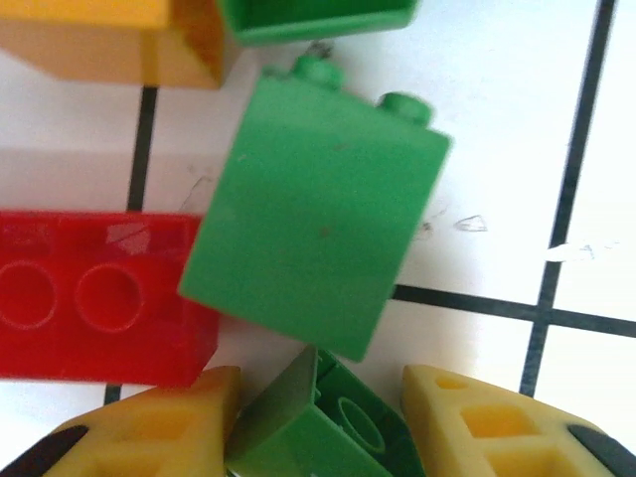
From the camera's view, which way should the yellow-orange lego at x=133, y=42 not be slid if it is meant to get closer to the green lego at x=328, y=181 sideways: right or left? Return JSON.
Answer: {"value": "left"}
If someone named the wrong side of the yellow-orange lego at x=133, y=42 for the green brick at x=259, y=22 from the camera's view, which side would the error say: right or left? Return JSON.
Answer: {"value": "left"}
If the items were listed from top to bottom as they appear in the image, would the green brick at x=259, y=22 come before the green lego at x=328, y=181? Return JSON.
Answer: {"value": "yes"}
